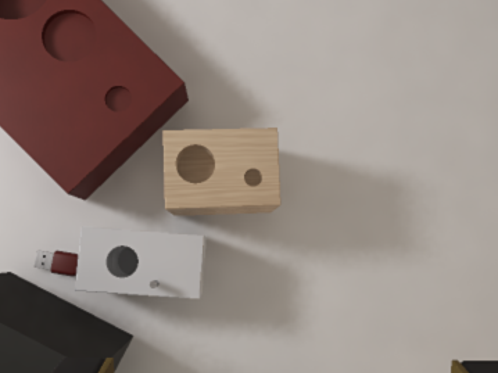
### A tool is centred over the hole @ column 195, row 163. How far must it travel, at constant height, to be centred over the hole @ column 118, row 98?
approximately 6.9 cm

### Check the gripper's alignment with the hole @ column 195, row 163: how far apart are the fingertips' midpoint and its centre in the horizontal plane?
approximately 9.5 cm

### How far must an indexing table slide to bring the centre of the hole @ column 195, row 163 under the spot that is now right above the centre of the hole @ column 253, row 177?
approximately 3.6 cm

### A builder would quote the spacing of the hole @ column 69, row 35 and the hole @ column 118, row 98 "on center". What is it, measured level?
approximately 5.3 cm

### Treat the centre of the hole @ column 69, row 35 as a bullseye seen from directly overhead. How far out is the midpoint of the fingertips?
approximately 21.2 cm

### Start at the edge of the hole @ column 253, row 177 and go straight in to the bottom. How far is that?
approximately 0.7 cm

